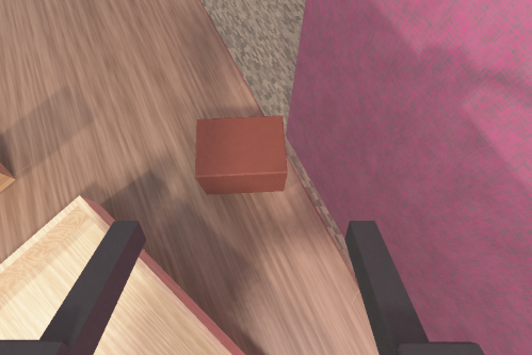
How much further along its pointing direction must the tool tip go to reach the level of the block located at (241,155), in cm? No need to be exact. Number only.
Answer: 7
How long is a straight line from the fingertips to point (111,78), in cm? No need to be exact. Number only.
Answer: 21
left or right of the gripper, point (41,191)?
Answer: left
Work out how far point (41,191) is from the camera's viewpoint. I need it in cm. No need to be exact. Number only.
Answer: 21
